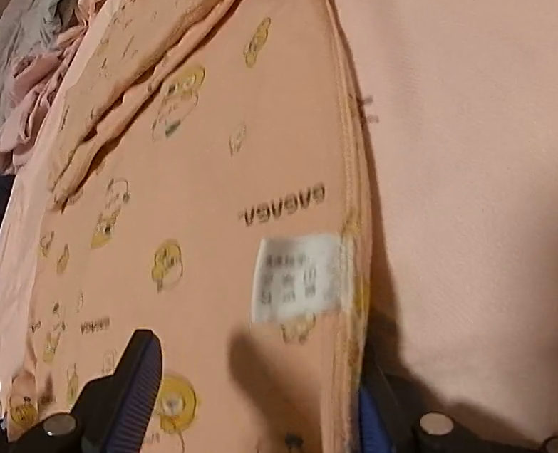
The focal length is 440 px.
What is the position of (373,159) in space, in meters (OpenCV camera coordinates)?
(0.027, -0.019, 0.121)

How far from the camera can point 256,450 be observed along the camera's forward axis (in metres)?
0.120

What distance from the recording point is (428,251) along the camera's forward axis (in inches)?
3.98

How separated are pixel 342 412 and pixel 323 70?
107 millimetres

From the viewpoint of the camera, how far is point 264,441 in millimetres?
119

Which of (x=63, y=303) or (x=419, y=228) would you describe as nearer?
(x=419, y=228)

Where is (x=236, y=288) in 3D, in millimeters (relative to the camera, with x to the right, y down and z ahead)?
(-14, 21, 148)

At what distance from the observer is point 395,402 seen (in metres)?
0.085

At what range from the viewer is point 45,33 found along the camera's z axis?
2.060ft

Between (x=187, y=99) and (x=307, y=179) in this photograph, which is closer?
(x=307, y=179)

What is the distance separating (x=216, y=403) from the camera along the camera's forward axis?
13.9 cm

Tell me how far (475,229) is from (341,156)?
0.048 m

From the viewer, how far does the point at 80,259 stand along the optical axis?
0.276 metres

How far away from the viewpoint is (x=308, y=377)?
0.114 metres

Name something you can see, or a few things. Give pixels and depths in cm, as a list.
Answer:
- white care label (298, 278): 12.6 cm

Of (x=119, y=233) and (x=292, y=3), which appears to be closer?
(x=292, y=3)

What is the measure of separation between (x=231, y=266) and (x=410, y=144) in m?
0.074

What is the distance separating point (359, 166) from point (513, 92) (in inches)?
1.89
